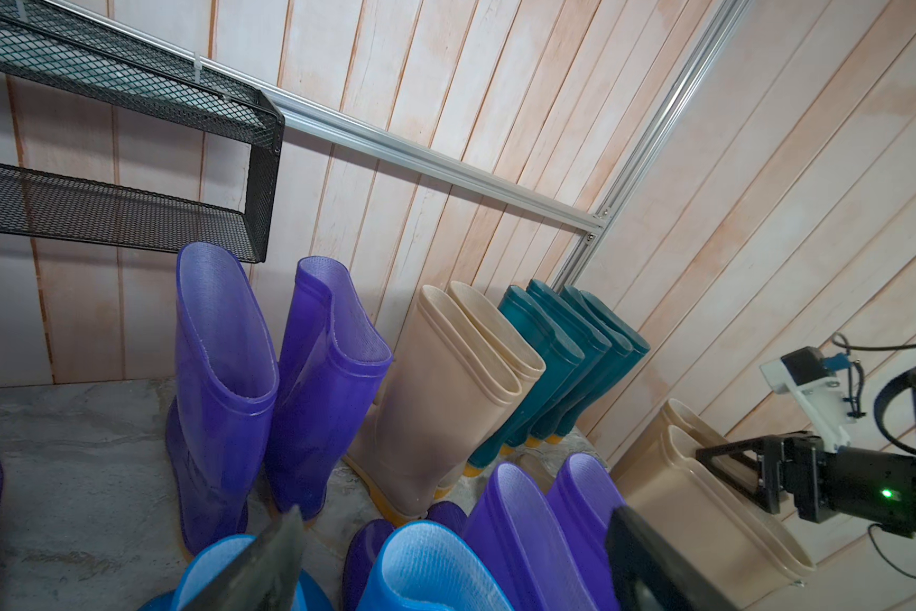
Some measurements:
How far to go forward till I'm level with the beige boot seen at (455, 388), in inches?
9
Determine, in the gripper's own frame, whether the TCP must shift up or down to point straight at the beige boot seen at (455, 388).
down
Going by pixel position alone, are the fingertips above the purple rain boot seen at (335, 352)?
no
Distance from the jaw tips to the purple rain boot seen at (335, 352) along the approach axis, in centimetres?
17
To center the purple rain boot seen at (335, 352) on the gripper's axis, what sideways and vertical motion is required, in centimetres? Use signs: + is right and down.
[-9, 6]
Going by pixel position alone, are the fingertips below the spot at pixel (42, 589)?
no
